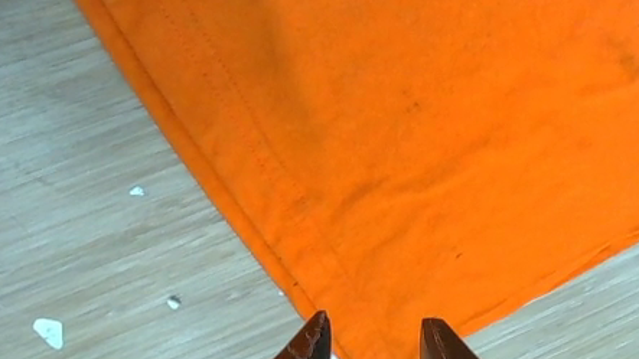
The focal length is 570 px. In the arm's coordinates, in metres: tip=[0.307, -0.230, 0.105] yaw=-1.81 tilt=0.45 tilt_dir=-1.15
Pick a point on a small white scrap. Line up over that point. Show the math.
Small white scrap: pixel (48, 328)
Spot straight below the gripper: (296, 174)
Gap right in the image ≈ -0.102 m
Gap up in the image ≈ -0.051 m
Image right, in the arm's axes = (cos(yaw), sin(yaw)) = (cos(-1.81), sin(-1.81)) = (-0.237, -0.972)
Image up, in the arm's axes = (-sin(yaw), cos(yaw)) = (0.972, -0.237)
Move = gap right × image right + gap up × image up = -0.102 × (-0.237, -0.972) + (-0.051) × (0.972, -0.237) = (-0.025, 0.111) m
Target = tip + move = (0.307, -0.230) + (-0.025, 0.111) = (0.282, -0.119) m
Length of the move = √((-0.025)² + 0.111²) = 0.114 m
Lined up to begin with (within 0.02 m)? 0.114 ≥ 0.02, so no
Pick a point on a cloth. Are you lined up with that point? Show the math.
Cloth: pixel (436, 104)
Spot straight below the gripper: (296, 174)
Gap right in the image ≈ 0.058 m
Gap up in the image ≈ 0.021 m
Image right, in the arm's axes = (cos(yaw), sin(yaw)) = (cos(-1.81), sin(-1.81)) = (-0.237, -0.972)
Image up, in the arm's axes = (-sin(yaw), cos(yaw)) = (0.972, -0.237)
Move = gap right × image right + gap up × image up = 0.058 × (-0.237, -0.972) + 0.021 × (0.972, -0.237) = (0.007, -0.061) m
Target = tip + move = (0.307, -0.230) + (0.007, -0.061) = (0.314, -0.291) m
Length of the move = √(0.007² + (-0.061)²) = 0.061 m
Lined up (within 0.02 m)? 0.061 ≥ 0.02, so no
